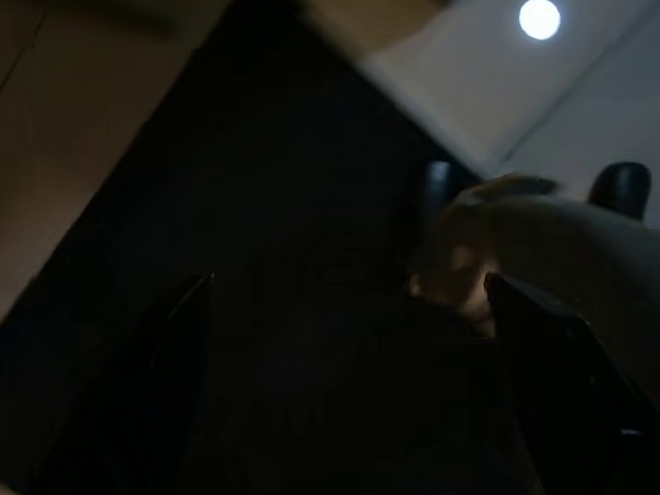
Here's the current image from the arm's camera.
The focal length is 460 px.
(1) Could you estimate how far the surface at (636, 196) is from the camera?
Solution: 50.9 centimeters.
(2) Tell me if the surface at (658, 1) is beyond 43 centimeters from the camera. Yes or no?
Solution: Yes.
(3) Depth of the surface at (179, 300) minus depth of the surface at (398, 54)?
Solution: -46.4 centimeters.
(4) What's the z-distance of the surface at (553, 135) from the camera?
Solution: 57.4 centimeters.
